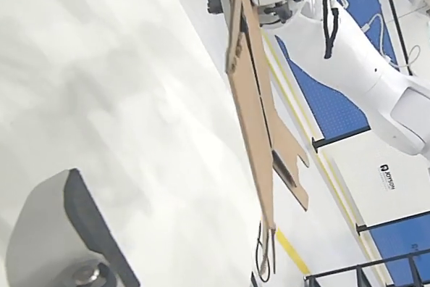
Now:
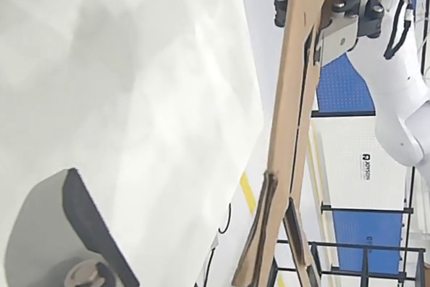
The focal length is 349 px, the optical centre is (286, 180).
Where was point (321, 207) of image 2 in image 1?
[357, 229]
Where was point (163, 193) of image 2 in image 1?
[189, 253]
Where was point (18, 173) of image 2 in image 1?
hidden
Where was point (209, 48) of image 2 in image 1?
[197, 117]
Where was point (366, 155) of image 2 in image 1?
[384, 166]
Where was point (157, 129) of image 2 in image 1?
[169, 199]
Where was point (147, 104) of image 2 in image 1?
[155, 181]
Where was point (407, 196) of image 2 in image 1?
out of view
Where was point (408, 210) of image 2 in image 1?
out of view
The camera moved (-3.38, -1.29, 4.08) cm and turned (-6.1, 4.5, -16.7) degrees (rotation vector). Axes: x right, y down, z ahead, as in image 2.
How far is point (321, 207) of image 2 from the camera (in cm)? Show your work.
In image 1: (357, 229)
Lens distortion: small
Corrected for the turn = (357, 229) rotated by (6.1, -4.5, 16.7) degrees = (317, 206)
Shift in x = 317 − 321 = -4 px, too small to triangulate
Estimated depth ≈ 425.5 cm
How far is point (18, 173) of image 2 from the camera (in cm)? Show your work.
In image 1: hidden, so can't triangulate
Estimated depth ≈ 23.4 cm
